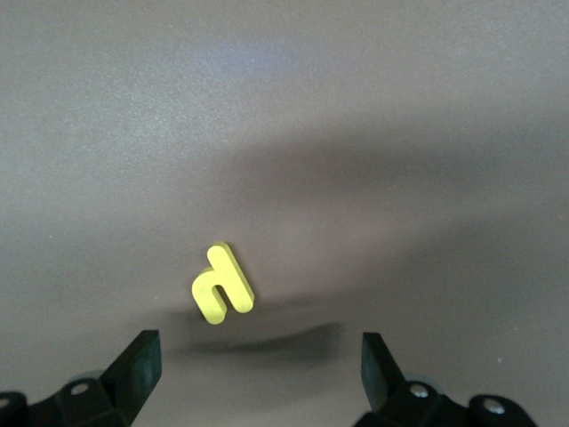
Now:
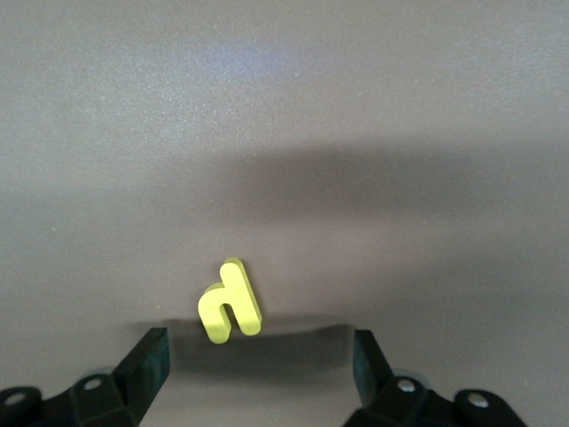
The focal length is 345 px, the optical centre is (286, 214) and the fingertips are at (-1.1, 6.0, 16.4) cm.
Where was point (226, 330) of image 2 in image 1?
[221, 310]
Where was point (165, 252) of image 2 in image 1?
[156, 244]
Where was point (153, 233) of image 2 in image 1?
[142, 228]
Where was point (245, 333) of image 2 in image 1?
[239, 311]
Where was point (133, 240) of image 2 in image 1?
[125, 237]
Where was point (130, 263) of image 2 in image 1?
[125, 259]
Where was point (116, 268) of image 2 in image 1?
[112, 265]
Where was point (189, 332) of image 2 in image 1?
[187, 317]
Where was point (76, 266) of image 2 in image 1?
[75, 268]
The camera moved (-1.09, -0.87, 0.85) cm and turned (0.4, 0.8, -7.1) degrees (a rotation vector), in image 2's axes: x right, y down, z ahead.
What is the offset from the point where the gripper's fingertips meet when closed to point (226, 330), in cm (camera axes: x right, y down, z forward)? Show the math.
In image 1: (221, 310)
Lens distortion: small
Without the rotation = (221, 310) rotated by (-0.4, -0.8, 7.1) degrees = (204, 304)
Parallax in y = 304 - 330 = -26 px
Pixels from centre = 304 - 214 = 90 px
Depth = (focal length · move down - pixels from centre · move ahead) / parallax = (345 · (-0.87) - 90 · 0.85) / (-26) = (-300.15 - 76.5) / (-26) = -376.65 / (-26) = 14.5 cm
Right of the camera = (x - centre x) · depth / focal length = (226 - 286) · 14.5 / 345 = -2.5 cm
Down from the camera = (y - centre y) · depth / focal length = (330 - 214) · 14.5 / 345 = 4.9 cm
From the fingertips = (right, down, depth) - fingertips = (-2.5, 4.9, 14.5) - (-1.1, 6.0, 16.4) = (-1.4, -1.1, -1.9) cm
Would closing now pinch that exact spot? maybe
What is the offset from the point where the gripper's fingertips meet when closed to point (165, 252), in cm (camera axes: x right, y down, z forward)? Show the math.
In image 1: (156, 244)
Lens distortion: small
Without the rotation = (156, 244) rotated by (-0.4, -0.8, 7.1) degrees = (148, 230)
Parallax in y = 230 - 252 = -22 px
Pixels from centre = 230 - 214 = 16 px
Depth = (focal length · move down - pixels from centre · move ahead) / parallax = (345 · (-0.87) - 16 · 0.85) / (-22) = (-300.15 - 13.6) / (-22) = -313.75 / (-22) = 14.3 cm
Right of the camera = (x - centre x) · depth / focal length = (165 - 286) · 14.3 / 345 = -5.0 cm
Down from the camera = (y - centre y) · depth / focal length = (252 - 214) · 14.3 / 345 = 1.6 cm
From the fingertips = (right, down, depth) - fingertips = (-5.0, 1.6, 14.3) - (-1.1, 6.0, 16.4) = (-3.9, -4.4, -2.1) cm
Would closing now pinch that exact spot? no
